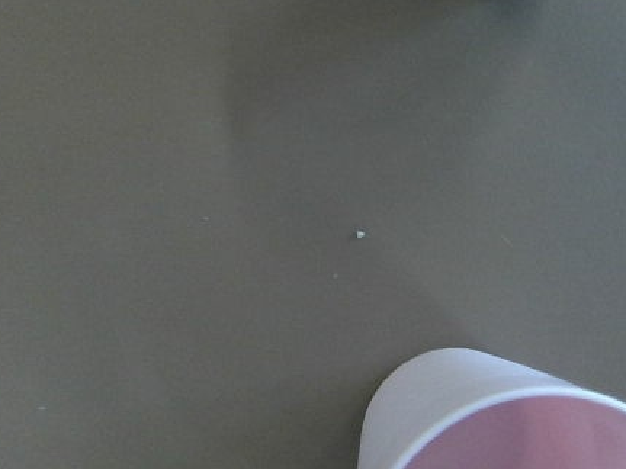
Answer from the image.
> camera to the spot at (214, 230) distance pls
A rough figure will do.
21 cm
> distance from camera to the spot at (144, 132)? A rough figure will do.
21 cm
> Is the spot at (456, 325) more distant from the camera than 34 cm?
no
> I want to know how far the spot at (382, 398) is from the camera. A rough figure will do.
20 cm
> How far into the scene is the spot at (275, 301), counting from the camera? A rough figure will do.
21 cm
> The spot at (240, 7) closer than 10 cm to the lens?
no
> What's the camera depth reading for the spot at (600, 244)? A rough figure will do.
21 cm
